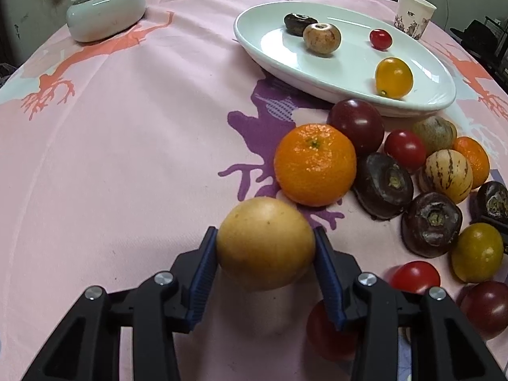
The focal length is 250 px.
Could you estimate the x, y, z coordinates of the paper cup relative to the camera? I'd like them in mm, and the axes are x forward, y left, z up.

[284, -244, 251]

